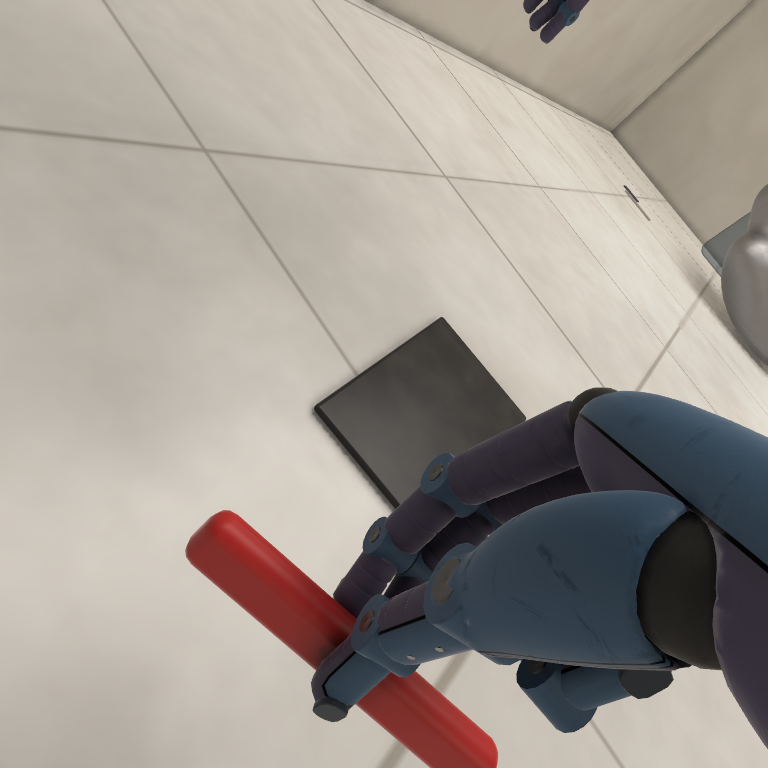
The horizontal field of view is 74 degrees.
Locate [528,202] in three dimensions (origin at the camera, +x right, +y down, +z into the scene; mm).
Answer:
(323, -405, 1140)

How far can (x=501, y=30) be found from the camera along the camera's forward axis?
1.587 meters

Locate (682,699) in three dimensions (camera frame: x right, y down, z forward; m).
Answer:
(0.303, 0.320, 0.518)

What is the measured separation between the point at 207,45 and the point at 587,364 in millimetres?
704

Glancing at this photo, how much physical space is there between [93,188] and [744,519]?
45.4 cm

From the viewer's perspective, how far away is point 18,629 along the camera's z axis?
0.231m

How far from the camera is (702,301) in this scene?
192.1 centimetres

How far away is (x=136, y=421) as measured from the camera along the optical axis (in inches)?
12.46

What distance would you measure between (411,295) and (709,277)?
94.46 inches

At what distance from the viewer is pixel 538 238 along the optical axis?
1044mm

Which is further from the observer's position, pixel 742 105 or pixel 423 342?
pixel 742 105

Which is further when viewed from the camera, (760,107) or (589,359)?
(760,107)

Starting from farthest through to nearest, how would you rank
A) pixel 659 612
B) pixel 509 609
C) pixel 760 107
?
1. pixel 760 107
2. pixel 509 609
3. pixel 659 612

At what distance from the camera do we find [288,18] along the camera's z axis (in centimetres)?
82.6

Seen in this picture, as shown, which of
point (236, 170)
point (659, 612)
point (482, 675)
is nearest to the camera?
point (659, 612)

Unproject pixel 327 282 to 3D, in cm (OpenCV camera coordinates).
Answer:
(-5.7, -10.2, 51.6)

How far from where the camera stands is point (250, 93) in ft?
2.036

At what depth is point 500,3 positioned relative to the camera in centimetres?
147.2

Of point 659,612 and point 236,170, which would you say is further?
point 236,170

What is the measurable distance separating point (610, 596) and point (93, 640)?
259 millimetres

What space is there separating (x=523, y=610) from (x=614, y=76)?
2.979 metres

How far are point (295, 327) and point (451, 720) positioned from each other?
0.340m

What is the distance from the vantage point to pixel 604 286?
3.825 feet
